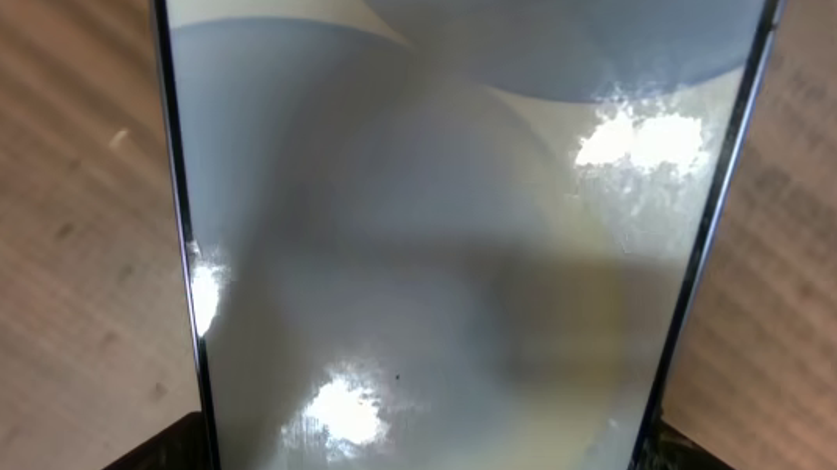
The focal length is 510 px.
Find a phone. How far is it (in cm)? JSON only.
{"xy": [453, 142], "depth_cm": 7.1}
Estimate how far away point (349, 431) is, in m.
0.087
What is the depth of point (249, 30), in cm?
6.7
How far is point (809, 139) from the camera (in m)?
0.075
